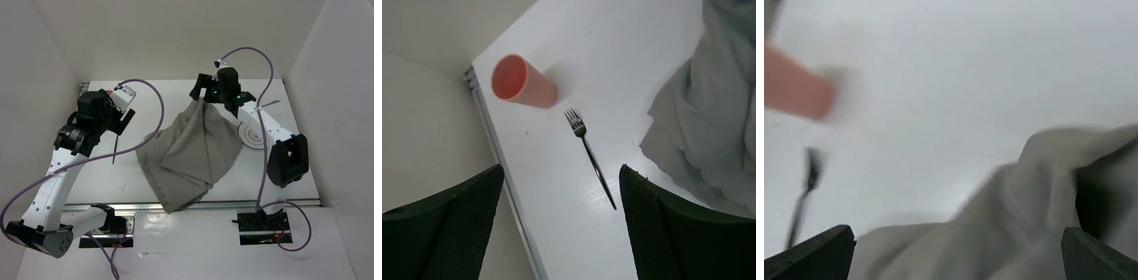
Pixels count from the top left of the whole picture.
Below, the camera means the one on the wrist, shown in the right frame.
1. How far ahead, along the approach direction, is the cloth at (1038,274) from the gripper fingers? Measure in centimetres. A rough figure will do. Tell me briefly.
6 centimeters in the pointing direction.
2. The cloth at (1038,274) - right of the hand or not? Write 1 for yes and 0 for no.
1
